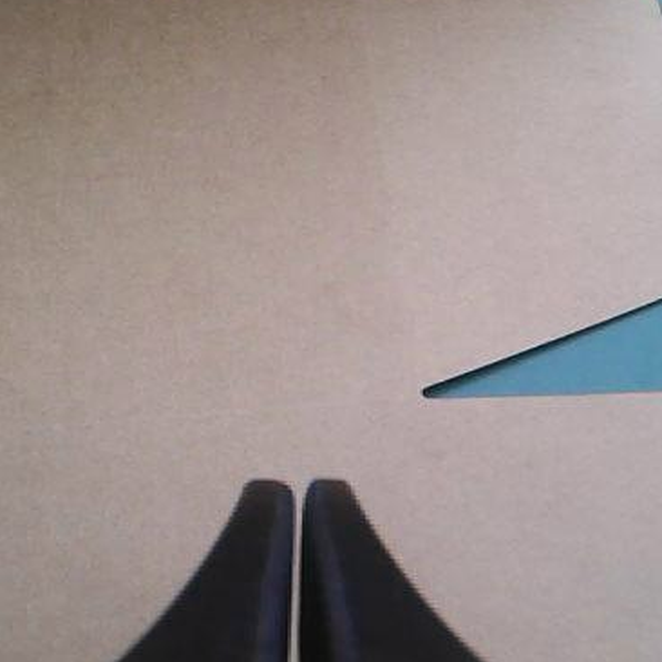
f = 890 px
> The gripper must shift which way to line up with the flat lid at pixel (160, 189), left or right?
Left.
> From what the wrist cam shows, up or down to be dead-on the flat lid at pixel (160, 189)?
Up.
